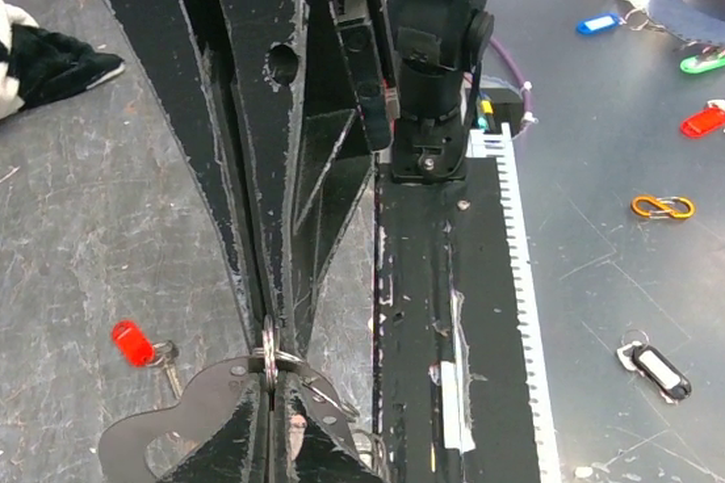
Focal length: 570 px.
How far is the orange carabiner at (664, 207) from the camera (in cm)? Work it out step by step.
Real size ≈ 5.5 cm
Endpoints: (632, 207), (695, 207)
Apparent size = 695 − 632 = 63 px
Depth = focal length × real size ÷ apparent size = 570 × 5.5 ÷ 63 = 49.8 cm
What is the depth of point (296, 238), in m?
0.159
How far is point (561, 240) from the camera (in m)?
0.494
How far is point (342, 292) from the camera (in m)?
0.486
